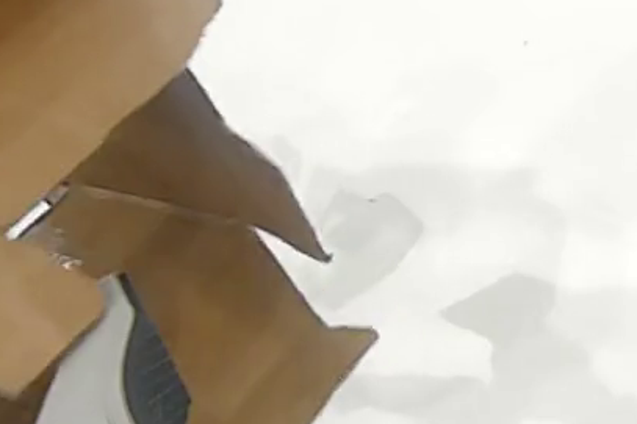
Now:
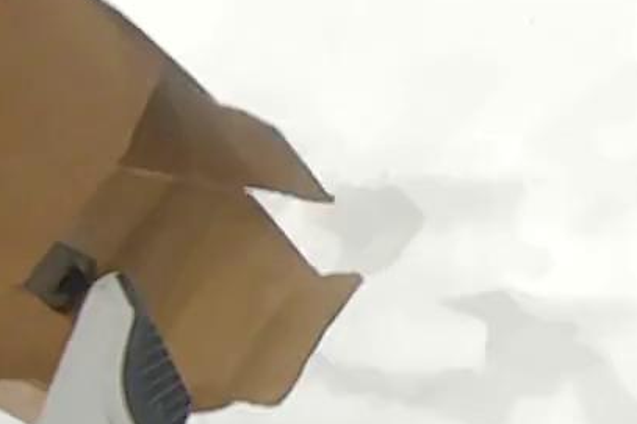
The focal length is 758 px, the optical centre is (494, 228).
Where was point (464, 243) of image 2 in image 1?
[447, 244]
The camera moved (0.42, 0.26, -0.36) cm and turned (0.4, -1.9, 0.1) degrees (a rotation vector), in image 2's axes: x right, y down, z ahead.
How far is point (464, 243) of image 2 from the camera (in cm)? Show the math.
Match in image 1: (447, 244)
Lens distortion: small
Without the rotation = (447, 244) rotated by (-0.4, 1.9, -0.1) degrees = (472, 249)
Disparity in x = 472 - 464 = 8 px, too small to triangulate
Estimated depth: about 36.5 cm
